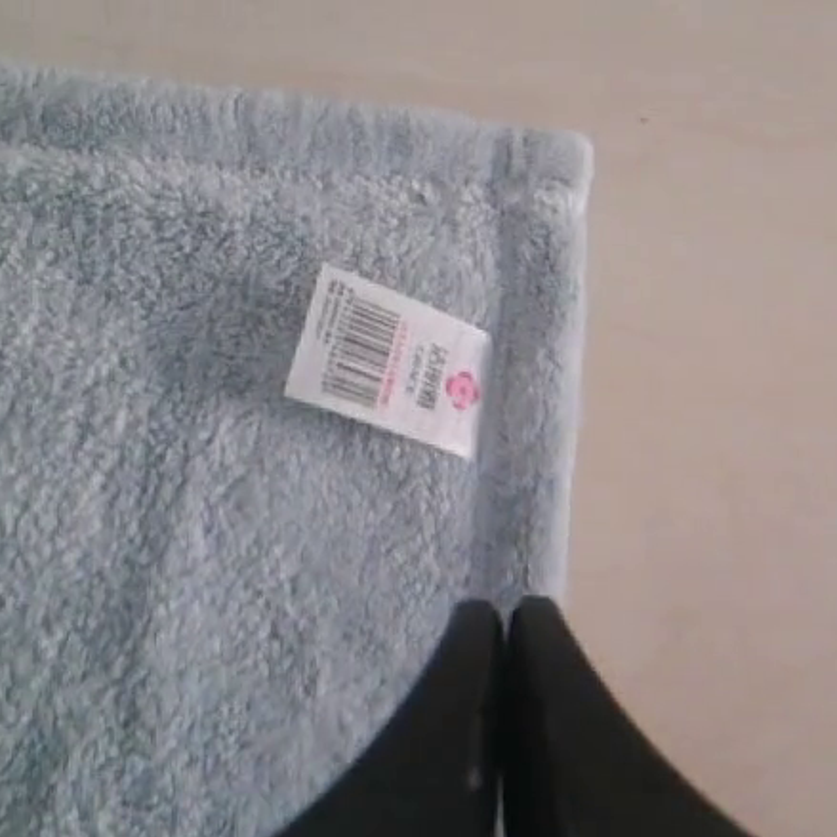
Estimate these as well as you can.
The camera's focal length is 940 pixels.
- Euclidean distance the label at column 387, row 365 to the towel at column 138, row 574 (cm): 6.8
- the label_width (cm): 3.1
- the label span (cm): 4.3
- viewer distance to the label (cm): 21.0
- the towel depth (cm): 19.5
